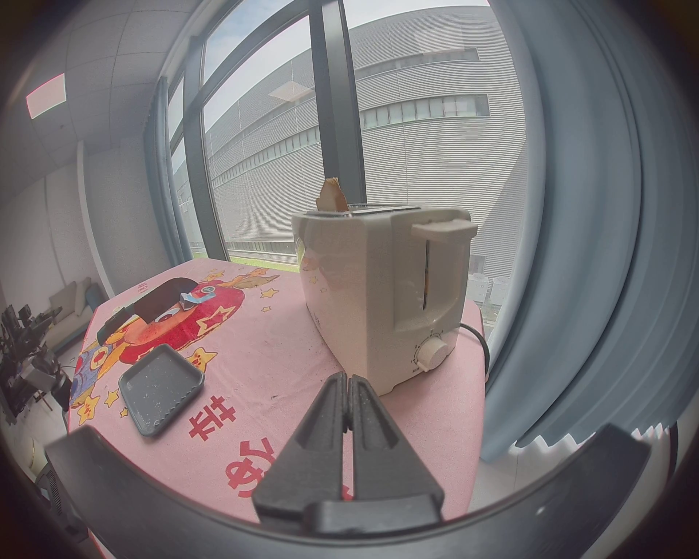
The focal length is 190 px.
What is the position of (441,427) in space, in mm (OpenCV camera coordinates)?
(78, 126, 126)

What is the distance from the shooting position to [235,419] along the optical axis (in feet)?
0.470

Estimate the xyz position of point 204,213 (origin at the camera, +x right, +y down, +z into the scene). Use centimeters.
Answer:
(-125.8, -57.1, 134.5)

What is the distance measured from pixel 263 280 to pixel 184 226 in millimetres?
2127

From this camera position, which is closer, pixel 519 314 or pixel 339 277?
pixel 339 277

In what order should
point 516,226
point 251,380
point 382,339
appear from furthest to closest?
point 516,226, point 251,380, point 382,339

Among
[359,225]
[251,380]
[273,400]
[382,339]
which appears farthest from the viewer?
[251,380]

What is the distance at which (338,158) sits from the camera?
56.4cm

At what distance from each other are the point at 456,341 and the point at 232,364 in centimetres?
29.2

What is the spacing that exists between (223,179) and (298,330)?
1.487m

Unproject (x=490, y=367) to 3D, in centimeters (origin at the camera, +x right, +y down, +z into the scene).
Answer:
(41.1, 25.7, 44.2)

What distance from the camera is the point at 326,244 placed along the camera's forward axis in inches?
5.90

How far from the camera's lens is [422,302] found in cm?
14.1

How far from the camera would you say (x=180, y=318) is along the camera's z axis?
318mm

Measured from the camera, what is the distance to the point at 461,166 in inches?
18.19

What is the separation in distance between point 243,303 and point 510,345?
65.5 cm

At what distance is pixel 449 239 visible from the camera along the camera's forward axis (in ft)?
0.326

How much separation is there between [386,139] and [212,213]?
1593mm

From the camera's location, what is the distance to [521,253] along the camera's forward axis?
12.87 inches

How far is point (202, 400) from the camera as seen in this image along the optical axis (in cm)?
15.7

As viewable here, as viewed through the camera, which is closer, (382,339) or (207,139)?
(382,339)

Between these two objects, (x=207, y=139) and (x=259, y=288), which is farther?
(x=207, y=139)

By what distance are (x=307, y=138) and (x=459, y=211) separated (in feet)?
2.696
